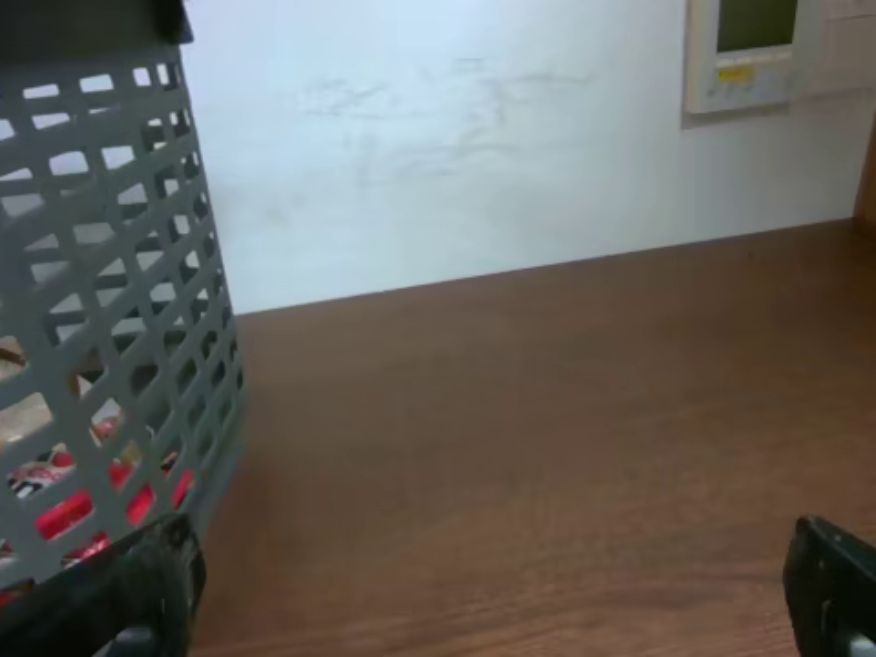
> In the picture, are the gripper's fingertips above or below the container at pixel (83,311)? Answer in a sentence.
The gripper's fingertips appear below the container at pixel (83,311) in the picture.
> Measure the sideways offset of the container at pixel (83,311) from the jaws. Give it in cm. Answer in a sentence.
The TCP must translate sideways to align with the container, by 16.0 cm left.
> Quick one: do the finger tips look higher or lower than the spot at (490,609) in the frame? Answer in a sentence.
The finger tips are higher in the frame.
